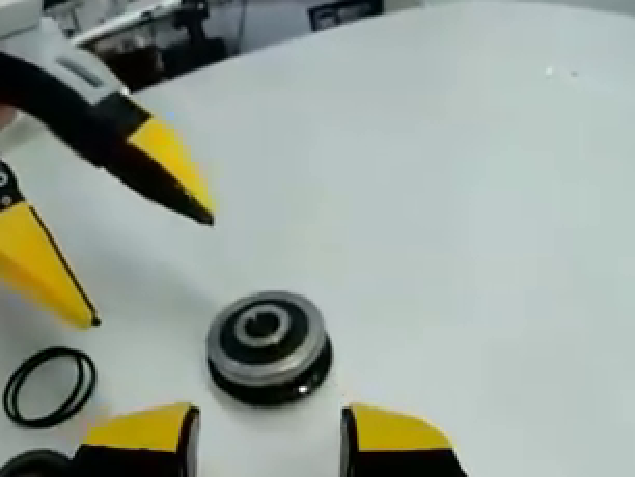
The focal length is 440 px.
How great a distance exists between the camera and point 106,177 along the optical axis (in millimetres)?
329

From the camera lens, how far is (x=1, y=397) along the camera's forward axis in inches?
5.85

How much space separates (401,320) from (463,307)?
0.086 feet

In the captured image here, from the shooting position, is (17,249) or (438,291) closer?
(17,249)

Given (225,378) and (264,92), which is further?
(264,92)

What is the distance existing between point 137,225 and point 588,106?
0.373 m

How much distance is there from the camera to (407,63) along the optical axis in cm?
48.3

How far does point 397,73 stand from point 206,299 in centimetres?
35.5

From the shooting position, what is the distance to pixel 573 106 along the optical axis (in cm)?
32.5

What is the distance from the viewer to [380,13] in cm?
199.8

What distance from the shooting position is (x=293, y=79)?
480 millimetres

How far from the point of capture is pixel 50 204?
304 millimetres

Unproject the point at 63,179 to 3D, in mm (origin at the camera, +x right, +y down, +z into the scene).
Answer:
(-226, -49, 343)

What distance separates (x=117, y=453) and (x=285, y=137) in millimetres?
290

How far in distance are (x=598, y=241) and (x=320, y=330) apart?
147 millimetres

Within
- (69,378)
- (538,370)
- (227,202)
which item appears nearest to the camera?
(538,370)

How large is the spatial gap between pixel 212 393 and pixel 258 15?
2.179 m

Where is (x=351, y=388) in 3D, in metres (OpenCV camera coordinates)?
(0.013, 0.053, 0.147)

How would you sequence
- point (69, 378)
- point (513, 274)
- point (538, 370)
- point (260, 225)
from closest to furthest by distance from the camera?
point (538, 370)
point (69, 378)
point (513, 274)
point (260, 225)

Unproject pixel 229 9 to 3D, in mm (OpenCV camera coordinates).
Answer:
(-453, -1228, 2092)

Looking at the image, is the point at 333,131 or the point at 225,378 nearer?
the point at 225,378

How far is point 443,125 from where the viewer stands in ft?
1.051

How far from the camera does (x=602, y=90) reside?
0.349 meters
